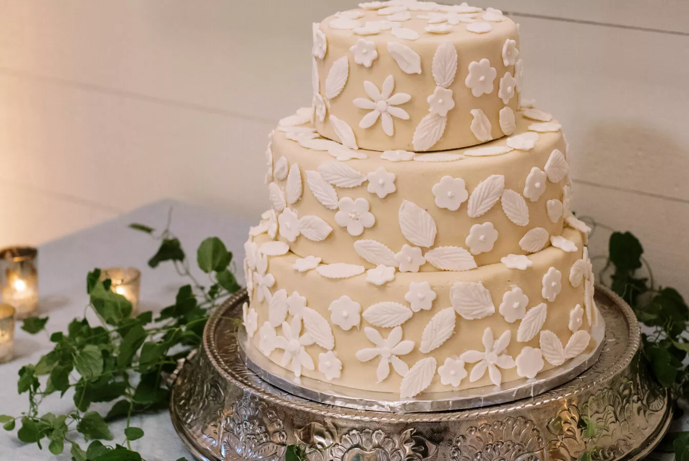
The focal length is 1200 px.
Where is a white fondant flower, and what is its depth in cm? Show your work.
Location: (295, 347)
Opposite edges: (292, 318), (300, 375)
Size in pixels = √((300 − 292)² + (375 − 318)²) = 58 px
Physical size ≈ 5.0 cm
Depth = focal length × physical size ÷ size in pixels = 1200 × 5.0 ÷ 58 = 103.4 cm
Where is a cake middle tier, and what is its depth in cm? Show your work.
Location: (419, 200)
Opposite edges: (272, 203), (568, 194)
Size in pixels = √((568 − 272)² + (203 − 194)²) = 296 px
Physical size ≈ 24.8 cm
Depth = focal length × physical size ÷ size in pixels = 1200 × 24.8 ÷ 296 = 100.5 cm
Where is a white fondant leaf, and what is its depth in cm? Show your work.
Location: (450, 258)
Opposite edges: (424, 255), (475, 262)
Size in pixels = √((475 − 424)² + (262 − 255)²) = 51 px
Physical size ≈ 4.3 cm
Depth = focal length × physical size ÷ size in pixels = 1200 × 4.3 ÷ 51 = 101.2 cm
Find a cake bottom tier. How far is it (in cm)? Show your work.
Location: (423, 321)
Opposite edges: (246, 324), (596, 316)
Size in pixels = √((596 − 246)² + (324 − 316)²) = 350 px
Physical size ≈ 29.6 cm
Depth = focal length × physical size ÷ size in pixels = 1200 × 29.6 ÷ 350 = 101.5 cm
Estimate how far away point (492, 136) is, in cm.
104.5
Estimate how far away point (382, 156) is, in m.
1.007
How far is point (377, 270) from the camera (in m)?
0.999
